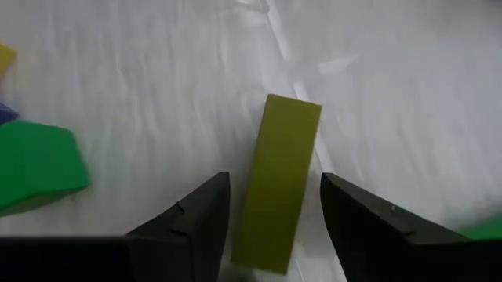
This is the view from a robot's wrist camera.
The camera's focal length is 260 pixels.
I want a half-size crop that includes the green block at (39, 168). Which half do I discard, left or right?
Right.
From the camera's view, which way, left or right, would the gripper need to slide to meet the green block at (39, 168)?
Left.
